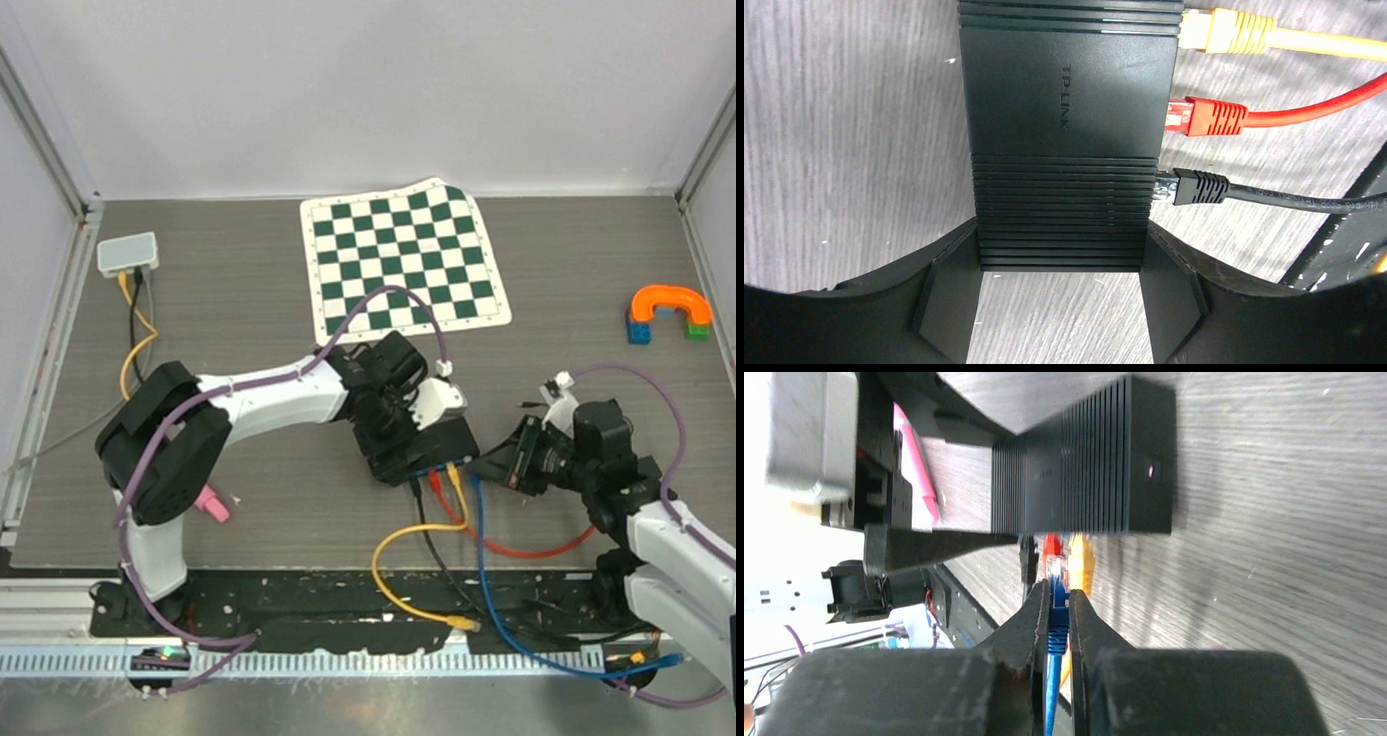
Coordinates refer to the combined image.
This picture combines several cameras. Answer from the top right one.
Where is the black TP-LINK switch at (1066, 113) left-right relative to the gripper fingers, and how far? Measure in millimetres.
4mm right
